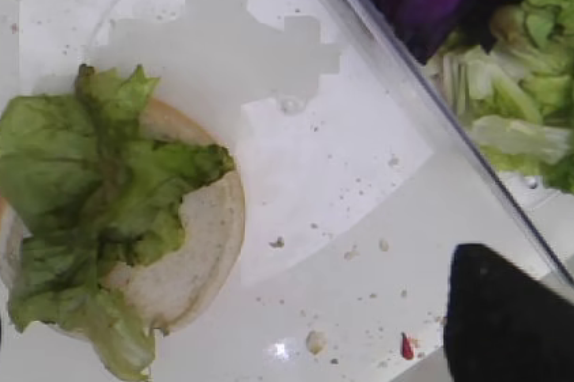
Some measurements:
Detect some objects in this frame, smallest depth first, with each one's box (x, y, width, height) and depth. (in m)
green lettuce leaf: [490, 5, 84, 72], 0.211 m
green lettuce leaf: [469, 116, 104, 48], 0.219 m
green lettuce leaf: [521, 75, 52, 46], 0.221 m
green lettuce leaf: [461, 48, 82, 76], 0.221 m
green lettuce leaf: [480, 145, 63, 32], 0.227 m

